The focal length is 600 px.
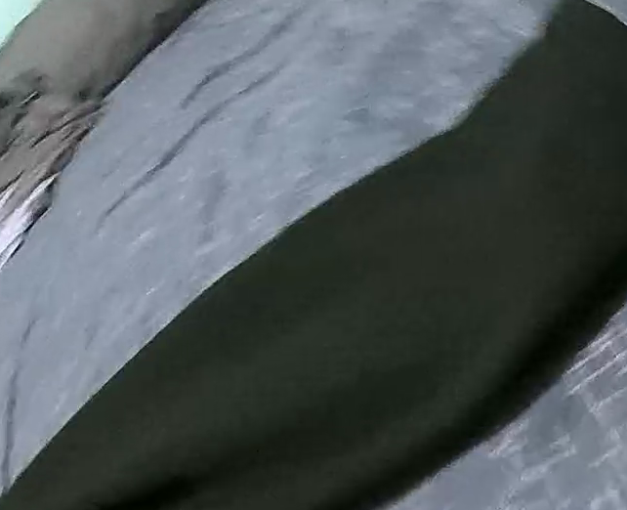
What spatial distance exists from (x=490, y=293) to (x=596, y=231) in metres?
0.035

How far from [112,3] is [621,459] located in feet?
2.589

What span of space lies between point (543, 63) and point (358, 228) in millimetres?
92

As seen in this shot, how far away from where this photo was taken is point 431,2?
35.8 cm

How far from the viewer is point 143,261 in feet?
1.242

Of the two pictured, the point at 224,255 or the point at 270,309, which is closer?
the point at 270,309

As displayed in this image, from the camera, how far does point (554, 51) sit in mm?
202

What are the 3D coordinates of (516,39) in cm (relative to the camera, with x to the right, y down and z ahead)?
(9.3, -11.2, 27.5)

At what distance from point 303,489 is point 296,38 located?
0.369 m

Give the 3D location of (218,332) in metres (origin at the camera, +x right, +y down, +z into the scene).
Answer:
(-0.040, 0.031, 0.248)

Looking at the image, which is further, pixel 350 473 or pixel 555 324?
pixel 350 473

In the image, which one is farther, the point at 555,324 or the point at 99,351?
the point at 99,351

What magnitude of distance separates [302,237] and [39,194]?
53.4cm

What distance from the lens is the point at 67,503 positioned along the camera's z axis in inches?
9.15

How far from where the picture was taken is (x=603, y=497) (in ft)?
0.408

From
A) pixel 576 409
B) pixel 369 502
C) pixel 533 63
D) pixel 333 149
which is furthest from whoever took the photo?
pixel 333 149

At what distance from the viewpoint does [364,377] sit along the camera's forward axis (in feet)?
0.601

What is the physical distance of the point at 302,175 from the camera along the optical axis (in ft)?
1.019

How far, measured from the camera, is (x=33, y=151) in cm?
75.0

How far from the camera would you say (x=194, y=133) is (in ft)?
1.499

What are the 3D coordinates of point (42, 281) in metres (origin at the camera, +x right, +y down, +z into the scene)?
(-0.249, 0.011, 0.509)

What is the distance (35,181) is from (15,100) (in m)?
0.144

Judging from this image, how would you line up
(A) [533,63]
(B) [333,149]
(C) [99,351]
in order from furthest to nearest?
(C) [99,351], (B) [333,149], (A) [533,63]
